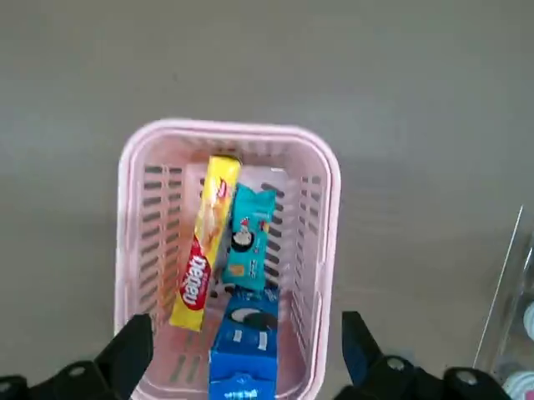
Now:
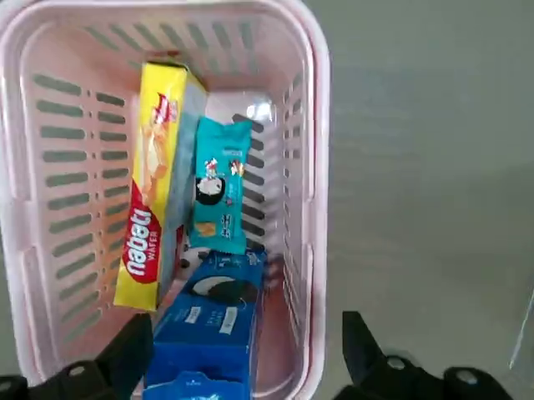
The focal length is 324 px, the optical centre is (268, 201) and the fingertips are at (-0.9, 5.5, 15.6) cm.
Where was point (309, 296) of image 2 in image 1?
[317, 328]
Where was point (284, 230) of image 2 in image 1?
[294, 274]
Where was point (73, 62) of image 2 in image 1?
[163, 153]
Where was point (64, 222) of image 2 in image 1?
[146, 263]
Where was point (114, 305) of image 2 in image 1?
[168, 324]
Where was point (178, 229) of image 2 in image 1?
[217, 270]
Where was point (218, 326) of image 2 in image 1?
[256, 344]
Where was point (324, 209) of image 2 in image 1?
[332, 269]
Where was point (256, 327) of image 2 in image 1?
[278, 346]
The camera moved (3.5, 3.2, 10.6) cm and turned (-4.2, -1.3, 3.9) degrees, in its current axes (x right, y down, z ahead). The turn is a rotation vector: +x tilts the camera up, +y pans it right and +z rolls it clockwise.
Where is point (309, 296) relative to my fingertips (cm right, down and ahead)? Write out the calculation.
In image 1: (317, 328)
Lens distortion: small
Without the rotation = (317, 328) rotated by (4.2, 1.3, -3.9) degrees = (331, 298)
Parallax in x = 331 - 309 = 22 px
Pixels from centre = 331 - 268 = 63 px
Depth = (focal length * move right - pixels from centre * move ahead) / parallax = (324 * 3.5 - 63 * 10.6) / 22 = (1134 - 667.8) / 22 = 466.2 / 22 = 21.2 cm
Right of the camera = (x - centre x) * depth / focal length = (309 - 268) * 21.2 / 324 = 2.7 cm
Down from the camera = (y - centre y) * depth / focal length = (296 - 201) * 21.2 / 324 = 6.2 cm
From the fingertips = (right, down, depth) - fingertips = (2.7, 6.2, 21.2) - (-0.9, 5.5, 15.6) = (3.6, 0.7, 5.6) cm
If I closed now, would that point be between the fingertips? no
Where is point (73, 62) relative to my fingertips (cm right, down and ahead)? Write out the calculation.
In image 1: (163, 153)
Lens distortion: small
Without the rotation = (163, 153) rotated by (4.2, 1.3, -3.9) degrees = (166, 136)
Parallax in x = 166 - 73 = 93 px
Pixels from centre = 166 - 268 = -102 px
Depth = (focal length * move right - pixels from centre * move ahead) / parallax = (324 * 3.5 - (-102) * 10.6) / 93 = (1134 - (-1081.2)) / 93 = 2215.2 / 93 = 23.8 cm
Right of the camera = (x - centre x) * depth / focal length = (73 - 268) * 23.8 / 324 = -14.3 cm
Down from the camera = (y - centre y) * depth / focal length = (62 - 201) * 23.8 / 324 = -10.2 cm
From the fingertips = (right, down, depth) - fingertips = (-14.3, -10.2, 23.8) - (-0.9, 5.5, 15.6) = (-13.4, -15.7, 8.2) cm
If I closed now, would that point be between the fingertips? no
